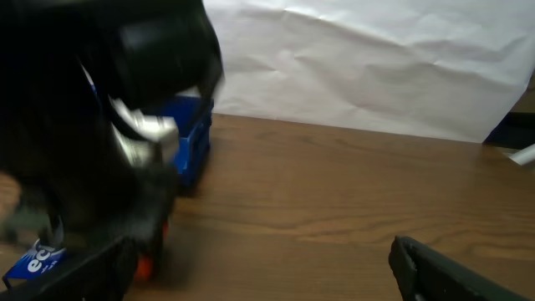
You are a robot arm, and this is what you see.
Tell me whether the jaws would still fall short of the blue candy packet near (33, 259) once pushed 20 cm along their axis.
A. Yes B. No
B
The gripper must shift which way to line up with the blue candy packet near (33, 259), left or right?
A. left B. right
A
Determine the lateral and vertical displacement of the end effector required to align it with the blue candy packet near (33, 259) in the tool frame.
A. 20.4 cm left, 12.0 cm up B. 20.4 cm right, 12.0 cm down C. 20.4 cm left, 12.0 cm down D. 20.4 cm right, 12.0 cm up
C
